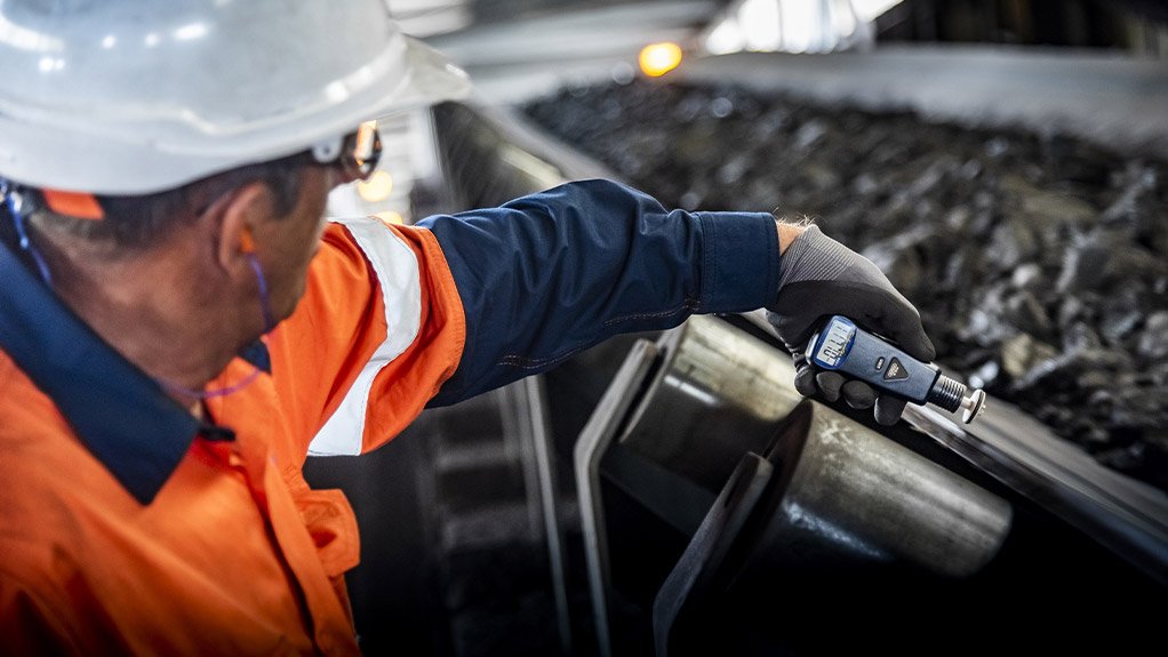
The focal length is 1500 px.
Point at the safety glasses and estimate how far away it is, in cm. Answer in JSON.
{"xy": [352, 152], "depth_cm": 112.2}
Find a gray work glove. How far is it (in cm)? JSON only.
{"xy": [850, 296], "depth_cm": 124.3}
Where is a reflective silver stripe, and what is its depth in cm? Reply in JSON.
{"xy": [397, 331], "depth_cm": 123.5}
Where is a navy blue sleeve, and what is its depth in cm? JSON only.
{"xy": [590, 274], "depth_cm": 128.4}
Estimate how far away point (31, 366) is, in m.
1.03
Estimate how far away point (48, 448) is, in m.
1.00
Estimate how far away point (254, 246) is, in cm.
107.2
